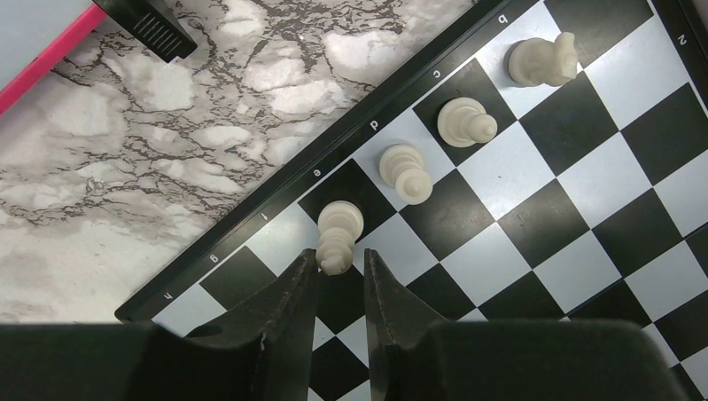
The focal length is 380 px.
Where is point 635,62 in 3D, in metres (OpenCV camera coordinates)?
(0.114, -0.055, 0.153)

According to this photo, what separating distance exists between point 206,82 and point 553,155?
0.509ft

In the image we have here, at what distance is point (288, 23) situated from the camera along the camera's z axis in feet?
0.540

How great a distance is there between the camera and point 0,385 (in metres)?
0.031

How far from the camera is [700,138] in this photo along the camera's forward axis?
16.1 centimetres

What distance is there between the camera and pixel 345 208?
16.2cm

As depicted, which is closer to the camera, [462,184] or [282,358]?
[282,358]

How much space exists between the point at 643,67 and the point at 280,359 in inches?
6.89

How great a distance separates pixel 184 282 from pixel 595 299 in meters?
0.198

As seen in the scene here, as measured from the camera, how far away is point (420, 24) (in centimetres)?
16.4

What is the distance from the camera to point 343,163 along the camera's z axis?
16.5 centimetres

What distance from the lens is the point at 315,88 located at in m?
0.172

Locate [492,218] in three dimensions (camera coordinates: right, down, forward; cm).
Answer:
(6.2, 0.8, 17.1)

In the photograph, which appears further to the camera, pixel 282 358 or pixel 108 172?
pixel 108 172

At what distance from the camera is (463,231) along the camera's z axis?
0.173 metres

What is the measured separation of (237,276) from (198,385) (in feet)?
0.456

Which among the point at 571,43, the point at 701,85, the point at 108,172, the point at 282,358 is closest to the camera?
the point at 282,358

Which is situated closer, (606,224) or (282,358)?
(282,358)

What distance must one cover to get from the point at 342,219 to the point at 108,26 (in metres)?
0.129

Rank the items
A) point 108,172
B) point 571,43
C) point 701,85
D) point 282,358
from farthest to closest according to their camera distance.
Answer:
point 108,172
point 701,85
point 571,43
point 282,358

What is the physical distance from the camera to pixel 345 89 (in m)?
0.172

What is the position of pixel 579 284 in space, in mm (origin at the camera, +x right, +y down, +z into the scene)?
(109, 40, 181)

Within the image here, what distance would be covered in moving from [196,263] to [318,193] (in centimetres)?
6.7
